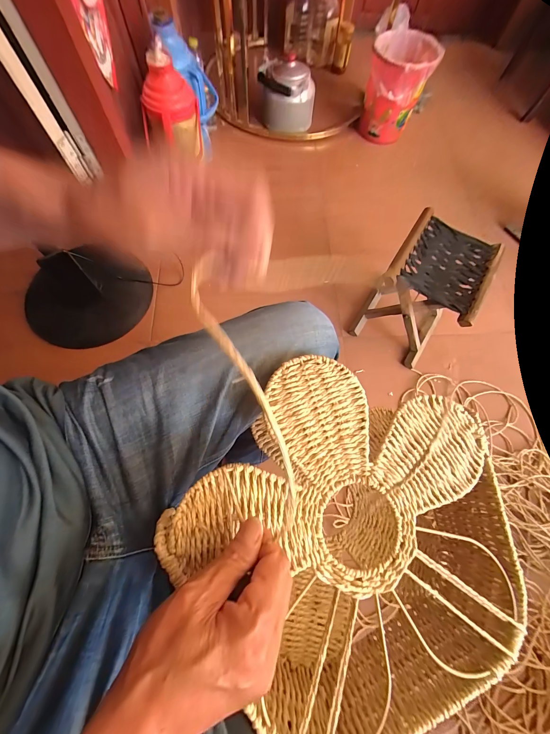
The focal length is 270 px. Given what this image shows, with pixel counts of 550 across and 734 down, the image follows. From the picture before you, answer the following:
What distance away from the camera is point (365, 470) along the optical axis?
0.285 meters

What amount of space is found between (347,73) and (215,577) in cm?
208.5

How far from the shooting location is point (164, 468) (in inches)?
12.58

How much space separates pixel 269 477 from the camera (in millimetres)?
272

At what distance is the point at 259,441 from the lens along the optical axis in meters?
0.381

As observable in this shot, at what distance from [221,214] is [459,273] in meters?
0.696

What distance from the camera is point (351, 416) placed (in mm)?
298

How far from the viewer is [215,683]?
0.159 metres

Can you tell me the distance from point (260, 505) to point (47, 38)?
89.0 cm

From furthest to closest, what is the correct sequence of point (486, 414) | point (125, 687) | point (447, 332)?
point (447, 332) > point (486, 414) > point (125, 687)

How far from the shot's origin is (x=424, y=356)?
0.842m

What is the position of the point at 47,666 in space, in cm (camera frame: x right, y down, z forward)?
(-19.3, 25.4, 23.1)

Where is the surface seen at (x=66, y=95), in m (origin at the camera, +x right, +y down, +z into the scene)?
(-0.450, -0.585, 0.588)

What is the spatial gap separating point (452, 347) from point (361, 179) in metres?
0.756

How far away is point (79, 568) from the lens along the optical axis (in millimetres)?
257

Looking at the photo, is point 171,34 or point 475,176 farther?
point 475,176

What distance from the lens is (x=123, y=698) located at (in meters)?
0.158

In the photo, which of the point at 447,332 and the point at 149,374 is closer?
the point at 149,374

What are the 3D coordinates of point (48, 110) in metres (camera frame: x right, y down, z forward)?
(-0.501, -0.569, 0.605)

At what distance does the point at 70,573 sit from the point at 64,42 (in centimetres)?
88.2

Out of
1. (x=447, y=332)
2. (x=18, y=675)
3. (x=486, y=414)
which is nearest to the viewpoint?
(x=18, y=675)

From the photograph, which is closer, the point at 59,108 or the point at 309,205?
the point at 59,108

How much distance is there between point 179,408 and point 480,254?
2.574 feet
